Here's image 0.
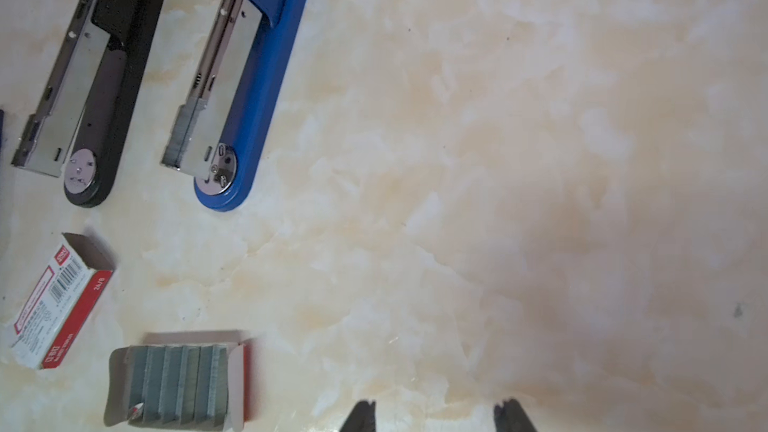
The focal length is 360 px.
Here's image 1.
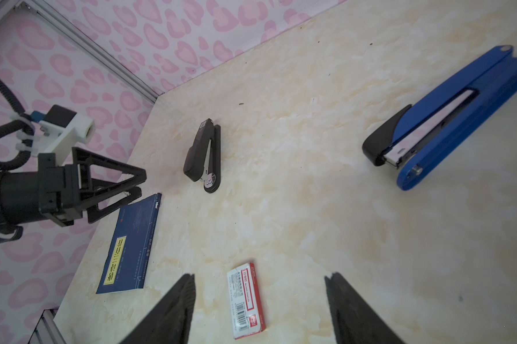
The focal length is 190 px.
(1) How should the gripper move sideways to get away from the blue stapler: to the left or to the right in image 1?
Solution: Left.
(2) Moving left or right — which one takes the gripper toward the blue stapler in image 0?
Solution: Left.
